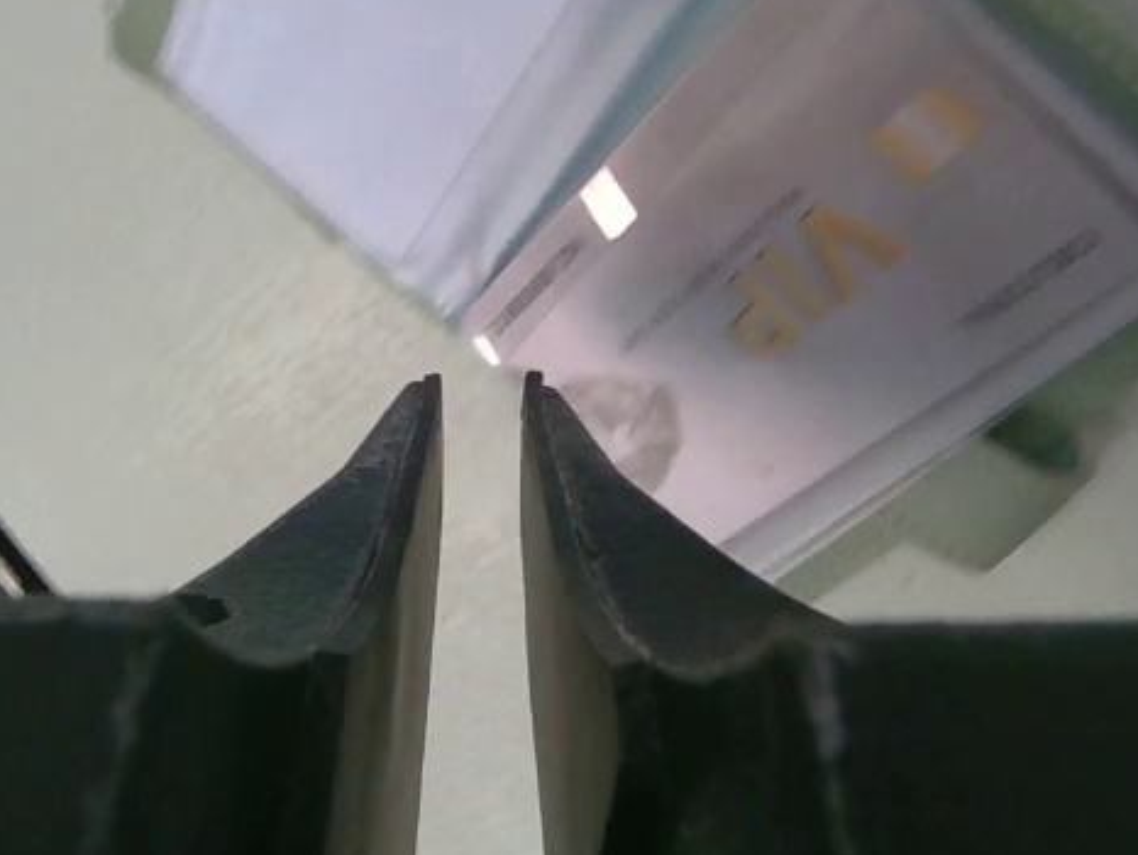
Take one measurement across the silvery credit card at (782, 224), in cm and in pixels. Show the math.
Actual size ~ 6.1 cm
Edges: (655, 108), (992, 416)
Size in pixels = sqrt((992 - 655)**2 + (416 - 108)**2) = 457 px
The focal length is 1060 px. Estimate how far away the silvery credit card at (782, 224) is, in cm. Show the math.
Depth = focal length * actual size / size in pixels = 1060 * 6.1 / 457 = 14.1 cm
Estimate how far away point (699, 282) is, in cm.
15.1
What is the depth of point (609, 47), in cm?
15.3
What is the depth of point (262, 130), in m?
0.193
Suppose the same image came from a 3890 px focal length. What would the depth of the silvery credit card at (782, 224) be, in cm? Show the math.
Depth = focal length * actual size / size in pixels = 3890 * 6.1 / 457 = 51.9 cm
